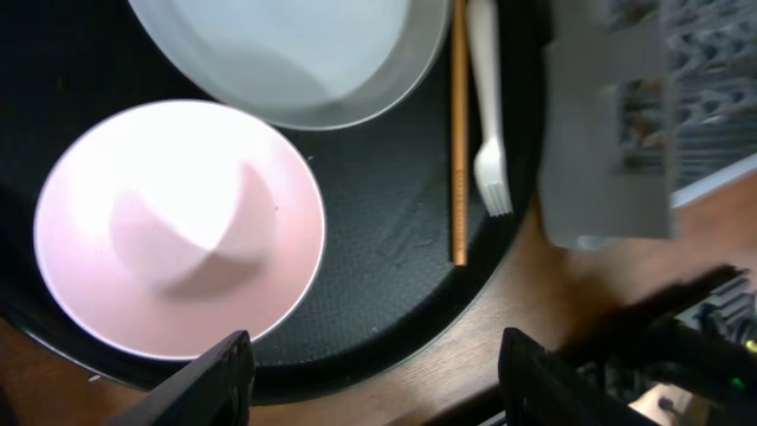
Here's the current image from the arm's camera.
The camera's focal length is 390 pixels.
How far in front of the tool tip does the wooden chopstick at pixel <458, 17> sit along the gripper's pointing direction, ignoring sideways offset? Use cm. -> Roughly 23.4 cm
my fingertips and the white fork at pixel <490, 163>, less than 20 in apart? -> Yes
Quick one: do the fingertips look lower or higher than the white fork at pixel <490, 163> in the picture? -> Lower
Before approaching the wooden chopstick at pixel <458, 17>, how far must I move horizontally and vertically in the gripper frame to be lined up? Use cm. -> 5.6 cm right, then 7.8 cm up
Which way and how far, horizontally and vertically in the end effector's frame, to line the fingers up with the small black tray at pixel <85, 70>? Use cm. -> 14.5 cm left, then 5.3 cm up
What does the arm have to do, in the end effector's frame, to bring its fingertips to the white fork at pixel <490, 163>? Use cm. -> 8.6 cm right, then 2.3 cm down, then 21.2 cm forward
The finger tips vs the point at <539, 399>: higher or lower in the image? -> Higher
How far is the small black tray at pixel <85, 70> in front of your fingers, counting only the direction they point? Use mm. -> Roughly 129 mm
